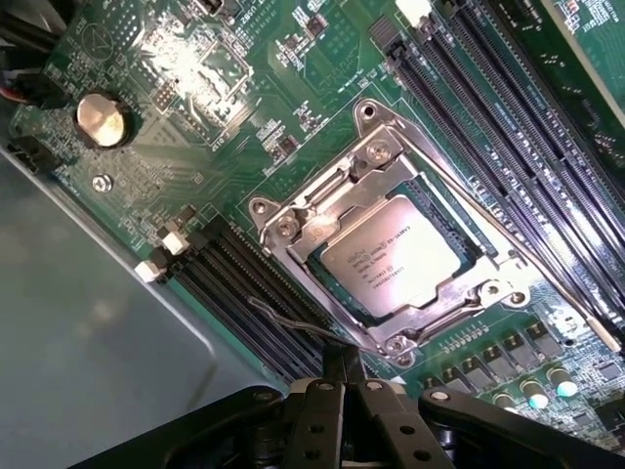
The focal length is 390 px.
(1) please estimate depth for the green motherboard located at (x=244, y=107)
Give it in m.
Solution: 0.143m.
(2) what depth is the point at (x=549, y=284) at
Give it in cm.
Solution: 15.0cm.
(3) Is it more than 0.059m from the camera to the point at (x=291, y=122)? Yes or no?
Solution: Yes.
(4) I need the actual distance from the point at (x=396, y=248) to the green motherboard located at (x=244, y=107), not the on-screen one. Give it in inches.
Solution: 3.1in.
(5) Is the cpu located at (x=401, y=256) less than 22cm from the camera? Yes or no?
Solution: Yes.
